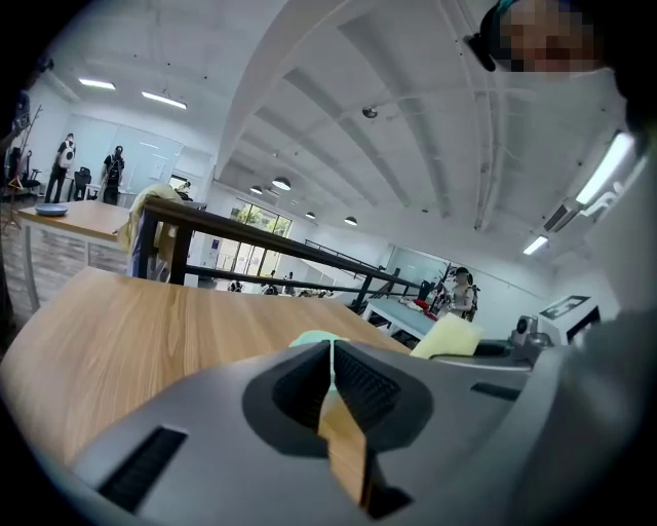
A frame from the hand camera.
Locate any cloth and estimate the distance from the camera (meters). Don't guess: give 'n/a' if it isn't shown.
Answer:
(447,335), 0.13 m
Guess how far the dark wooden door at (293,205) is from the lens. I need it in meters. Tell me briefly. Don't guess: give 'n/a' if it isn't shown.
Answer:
n/a
